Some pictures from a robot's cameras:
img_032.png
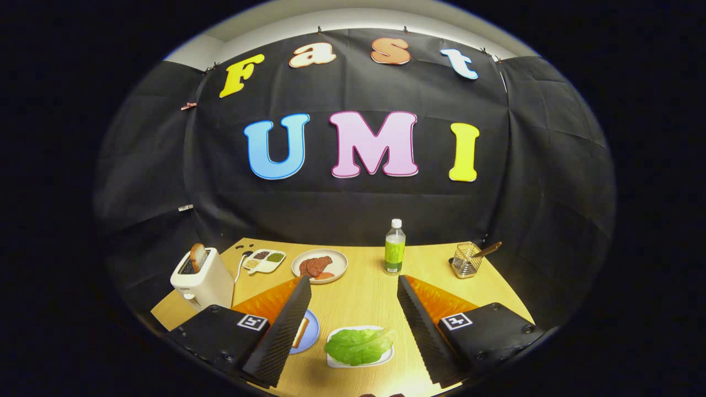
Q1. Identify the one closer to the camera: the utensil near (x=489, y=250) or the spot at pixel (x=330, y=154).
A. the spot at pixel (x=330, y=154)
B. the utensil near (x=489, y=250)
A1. B.

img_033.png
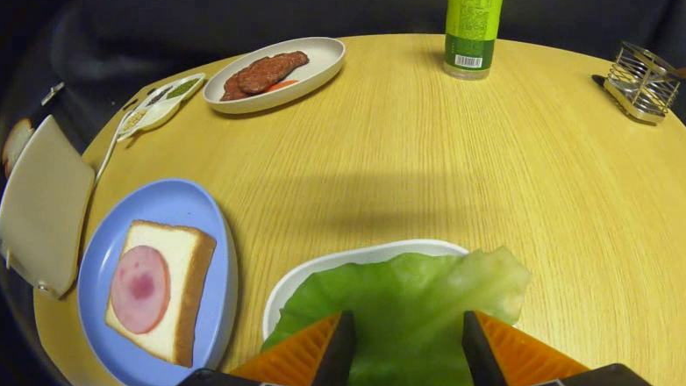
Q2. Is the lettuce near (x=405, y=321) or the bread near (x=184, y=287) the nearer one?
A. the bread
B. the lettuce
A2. B.

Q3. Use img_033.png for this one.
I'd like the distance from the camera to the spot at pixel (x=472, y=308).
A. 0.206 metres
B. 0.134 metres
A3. B.

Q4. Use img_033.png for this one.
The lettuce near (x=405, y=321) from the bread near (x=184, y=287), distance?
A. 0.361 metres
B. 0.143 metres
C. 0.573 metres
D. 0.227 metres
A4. B.

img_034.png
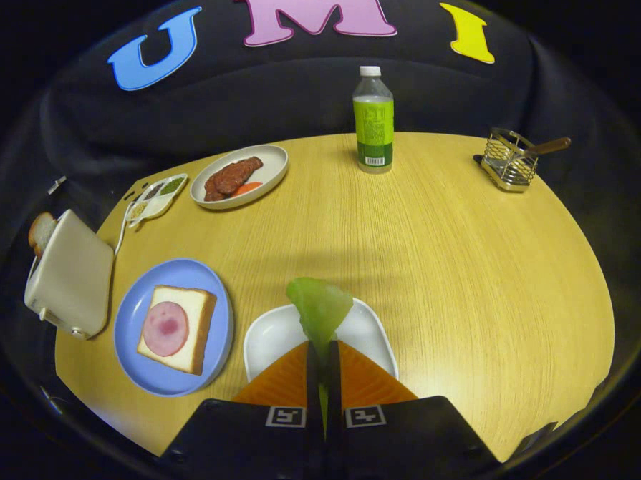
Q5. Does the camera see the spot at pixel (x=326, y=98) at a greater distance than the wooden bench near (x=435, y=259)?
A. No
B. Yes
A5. B.

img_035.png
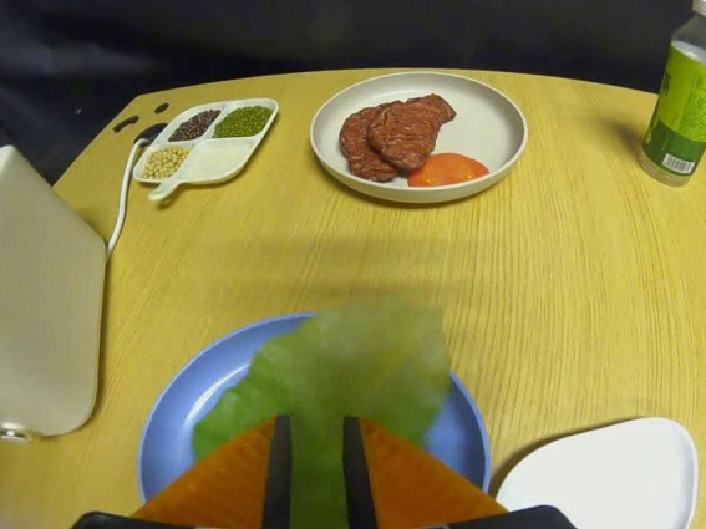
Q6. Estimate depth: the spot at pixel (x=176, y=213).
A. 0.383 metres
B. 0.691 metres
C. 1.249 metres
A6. A.

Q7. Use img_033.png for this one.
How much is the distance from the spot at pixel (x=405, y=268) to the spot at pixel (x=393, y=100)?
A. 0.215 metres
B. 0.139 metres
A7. A.

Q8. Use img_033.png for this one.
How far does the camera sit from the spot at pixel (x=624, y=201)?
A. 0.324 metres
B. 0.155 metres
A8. B.

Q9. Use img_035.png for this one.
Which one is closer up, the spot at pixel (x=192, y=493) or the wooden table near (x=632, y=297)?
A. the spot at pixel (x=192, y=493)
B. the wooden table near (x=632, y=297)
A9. A.

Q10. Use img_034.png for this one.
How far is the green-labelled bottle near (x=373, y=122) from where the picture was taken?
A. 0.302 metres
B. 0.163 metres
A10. A.

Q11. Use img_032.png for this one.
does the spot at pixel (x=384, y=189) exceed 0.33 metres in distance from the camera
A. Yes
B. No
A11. A.

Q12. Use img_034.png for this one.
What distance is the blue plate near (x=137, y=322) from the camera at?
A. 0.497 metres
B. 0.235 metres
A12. B.

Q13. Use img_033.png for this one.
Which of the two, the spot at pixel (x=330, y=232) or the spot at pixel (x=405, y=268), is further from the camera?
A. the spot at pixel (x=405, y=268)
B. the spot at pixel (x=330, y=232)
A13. B.

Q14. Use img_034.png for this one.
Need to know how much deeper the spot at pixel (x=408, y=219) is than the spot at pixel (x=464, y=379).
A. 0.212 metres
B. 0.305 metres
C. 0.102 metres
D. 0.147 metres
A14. D.

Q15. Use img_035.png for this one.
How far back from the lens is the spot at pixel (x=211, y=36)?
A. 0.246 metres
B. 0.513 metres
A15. B.

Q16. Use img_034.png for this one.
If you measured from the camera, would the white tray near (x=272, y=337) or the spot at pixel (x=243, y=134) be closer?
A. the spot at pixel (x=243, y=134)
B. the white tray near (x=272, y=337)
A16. B.

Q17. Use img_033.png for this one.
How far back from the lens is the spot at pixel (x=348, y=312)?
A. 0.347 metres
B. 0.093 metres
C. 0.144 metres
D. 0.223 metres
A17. C.

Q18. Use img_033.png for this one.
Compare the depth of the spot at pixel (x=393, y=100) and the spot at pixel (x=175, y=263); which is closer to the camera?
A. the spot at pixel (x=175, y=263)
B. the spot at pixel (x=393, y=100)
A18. A.

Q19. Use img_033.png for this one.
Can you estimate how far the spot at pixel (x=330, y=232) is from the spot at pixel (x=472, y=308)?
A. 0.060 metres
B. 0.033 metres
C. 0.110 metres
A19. C.

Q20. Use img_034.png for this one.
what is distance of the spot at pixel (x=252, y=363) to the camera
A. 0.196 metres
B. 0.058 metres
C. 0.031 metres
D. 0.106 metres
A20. A.

